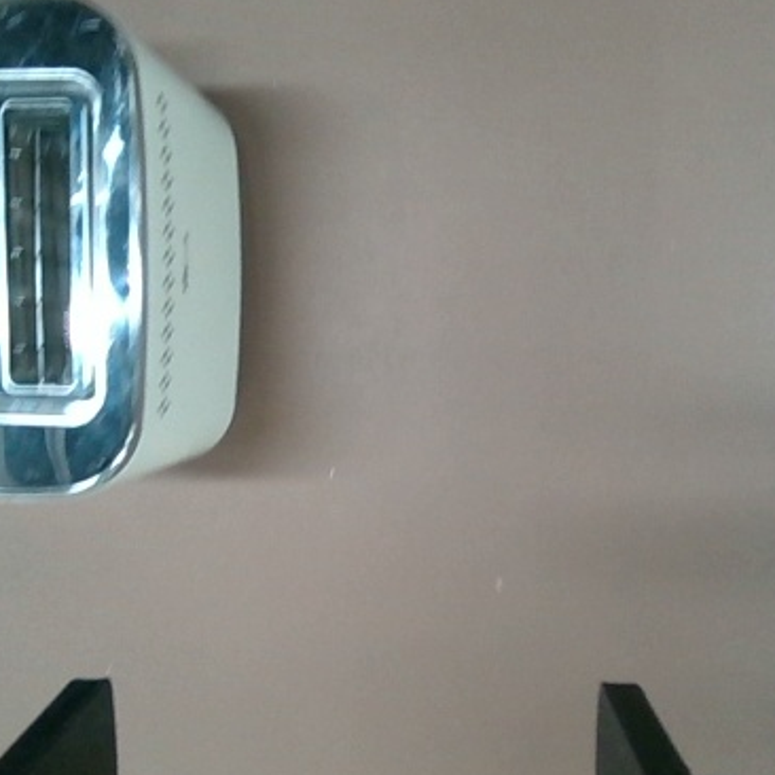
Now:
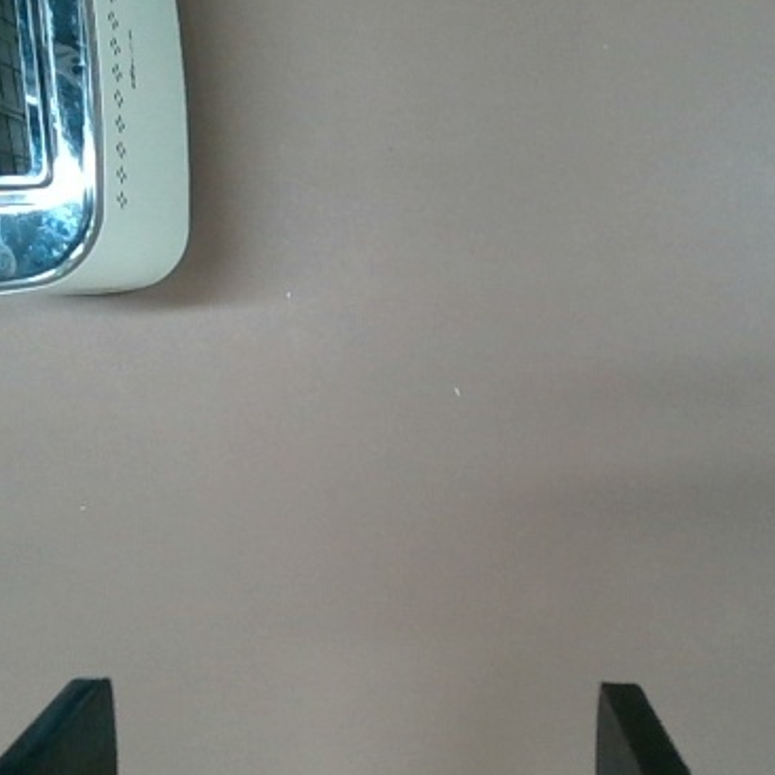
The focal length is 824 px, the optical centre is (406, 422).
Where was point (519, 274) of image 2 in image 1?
[573, 467]
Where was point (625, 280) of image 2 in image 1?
[686, 481]
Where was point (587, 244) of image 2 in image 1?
[647, 441]
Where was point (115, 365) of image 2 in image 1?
[154, 529]
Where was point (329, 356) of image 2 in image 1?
[370, 538]
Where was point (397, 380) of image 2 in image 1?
[439, 567]
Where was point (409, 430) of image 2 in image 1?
[449, 620]
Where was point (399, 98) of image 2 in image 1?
[457, 283]
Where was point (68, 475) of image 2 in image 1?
[100, 636]
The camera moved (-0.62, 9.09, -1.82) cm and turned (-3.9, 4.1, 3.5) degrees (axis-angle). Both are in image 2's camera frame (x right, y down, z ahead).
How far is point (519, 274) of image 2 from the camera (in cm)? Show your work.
Same point in image 1: (573, 467)
Lens distortion: small
Without the rotation = (573, 467) rotated by (3.9, -4.1, -3.5) degrees = (513, 402)
Shift in y = 402 - 274 = 128 px
Pixels from centre = 402 - 422 = -20 px
Depth = (focal length * move down - pixels from centre * move ahead) / shift = (824 * 9.09 - (-20) * (-1.82)) / 128 = (7490.16 - 36.4) / 128 = 7453.76 / 128 = 58.2 cm
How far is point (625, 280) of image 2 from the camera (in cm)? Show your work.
Same point in image 1: (686, 481)
Lens distortion: small
Without the rotation = (686, 481) rotated by (3.9, -4.1, -3.5) degrees = (623, 409)
Shift in y = 409 - 280 = 129 px
Pixels from centre = 409 - 422 = -13 px
Depth = (focal length * move down - pixels from centre * move ahead) / shift = (824 * 9.09 - (-13) * (-1.82)) / 129 = (7490.16 - 23.66) / 129 = 7466.5 / 129 = 57.9 cm
